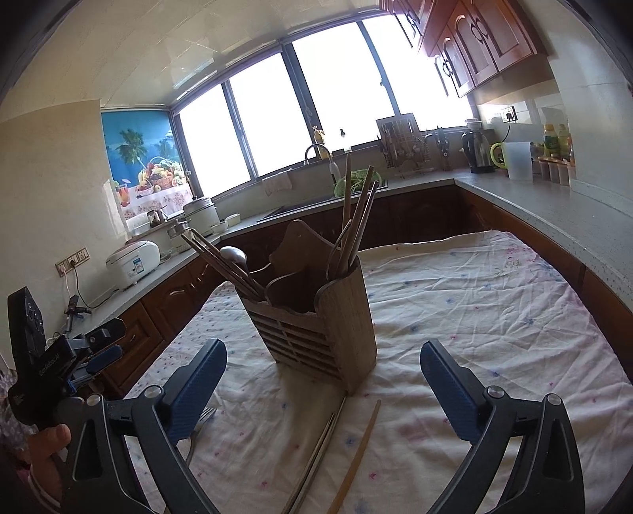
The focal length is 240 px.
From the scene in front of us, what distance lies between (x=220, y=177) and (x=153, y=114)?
105.3 centimetres

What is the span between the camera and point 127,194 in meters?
1.40

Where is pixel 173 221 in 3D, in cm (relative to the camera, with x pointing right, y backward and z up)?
(-119.4, -168.1, 40.7)

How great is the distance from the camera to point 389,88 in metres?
1.44

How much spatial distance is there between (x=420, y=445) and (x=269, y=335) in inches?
8.79

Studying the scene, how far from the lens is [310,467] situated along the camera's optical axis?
0.18 meters

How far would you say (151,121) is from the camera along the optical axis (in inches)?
61.91

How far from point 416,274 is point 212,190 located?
7.610 feet

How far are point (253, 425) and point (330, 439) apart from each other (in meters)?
0.10

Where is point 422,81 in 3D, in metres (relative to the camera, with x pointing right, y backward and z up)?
(0.786, -1.343, 1.479)

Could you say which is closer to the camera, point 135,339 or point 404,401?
point 404,401

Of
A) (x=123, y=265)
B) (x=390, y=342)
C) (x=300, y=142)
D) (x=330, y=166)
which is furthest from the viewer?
(x=300, y=142)

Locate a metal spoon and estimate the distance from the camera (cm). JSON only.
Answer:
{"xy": [234, 254], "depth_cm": 29.5}

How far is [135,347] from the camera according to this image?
0.82 metres

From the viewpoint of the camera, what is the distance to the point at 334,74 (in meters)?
1.49

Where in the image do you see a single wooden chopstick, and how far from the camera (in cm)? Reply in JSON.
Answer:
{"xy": [358, 455], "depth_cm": 17.9}

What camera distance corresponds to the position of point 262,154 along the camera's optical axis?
1.94 meters

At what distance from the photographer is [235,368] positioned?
349 millimetres

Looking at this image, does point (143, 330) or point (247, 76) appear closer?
point (143, 330)
